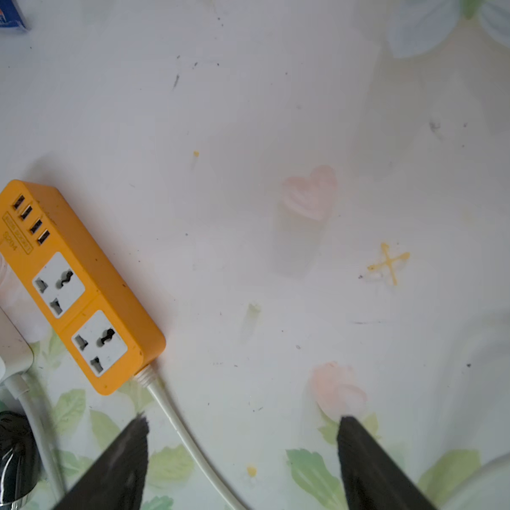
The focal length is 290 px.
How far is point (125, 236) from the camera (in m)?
0.227
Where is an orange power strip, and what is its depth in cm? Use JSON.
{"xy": [107, 330], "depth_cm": 20.5}
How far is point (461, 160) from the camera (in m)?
0.176
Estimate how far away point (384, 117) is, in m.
0.183
